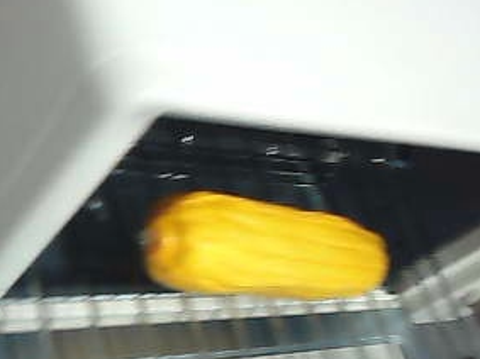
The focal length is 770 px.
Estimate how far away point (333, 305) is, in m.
0.43
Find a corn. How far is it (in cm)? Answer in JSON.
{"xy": [263, 248], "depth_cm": 28.7}
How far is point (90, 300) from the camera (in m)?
0.32
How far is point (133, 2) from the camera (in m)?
0.19
